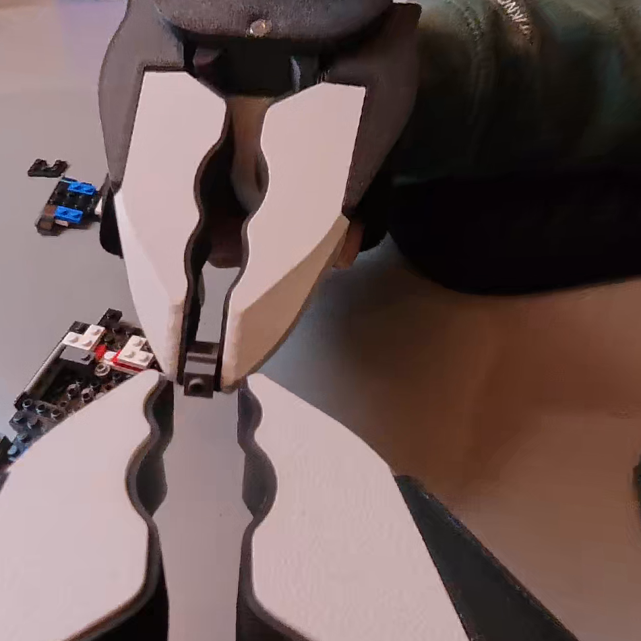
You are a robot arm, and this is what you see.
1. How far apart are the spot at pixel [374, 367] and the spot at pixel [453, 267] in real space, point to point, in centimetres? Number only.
7.0
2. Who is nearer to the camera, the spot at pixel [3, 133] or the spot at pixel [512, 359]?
spot at pixel [512, 359]
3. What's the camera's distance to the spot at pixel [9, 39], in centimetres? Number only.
54.3
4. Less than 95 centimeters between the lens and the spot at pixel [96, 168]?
Yes.
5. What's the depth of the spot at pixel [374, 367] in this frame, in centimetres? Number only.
26.5
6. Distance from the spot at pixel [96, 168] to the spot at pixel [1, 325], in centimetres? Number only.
15.3
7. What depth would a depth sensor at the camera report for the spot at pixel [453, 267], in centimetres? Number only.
29.9
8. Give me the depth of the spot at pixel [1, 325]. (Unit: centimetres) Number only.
27.3
